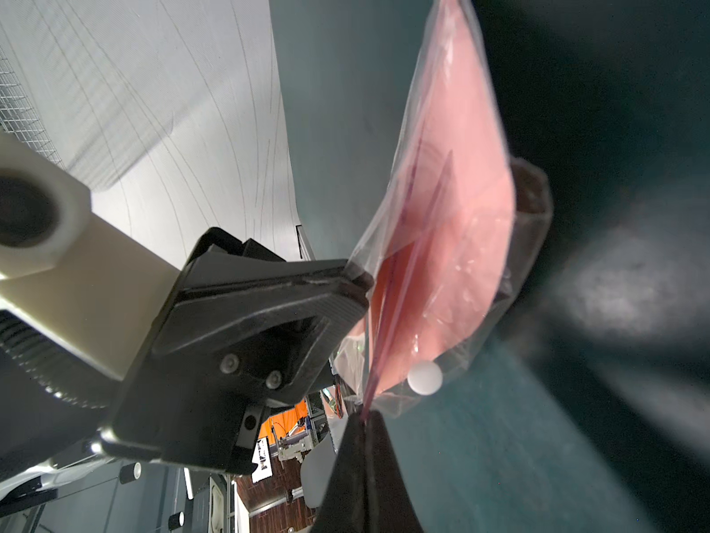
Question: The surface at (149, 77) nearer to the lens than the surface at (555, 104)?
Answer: No.

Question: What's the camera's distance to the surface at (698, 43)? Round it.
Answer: 2 inches.

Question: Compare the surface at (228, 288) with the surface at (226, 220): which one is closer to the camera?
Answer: The surface at (228, 288).

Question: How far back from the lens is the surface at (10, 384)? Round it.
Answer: 5 inches.

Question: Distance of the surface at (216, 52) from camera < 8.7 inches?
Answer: No.

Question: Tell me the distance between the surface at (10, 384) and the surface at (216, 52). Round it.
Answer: 20 inches.

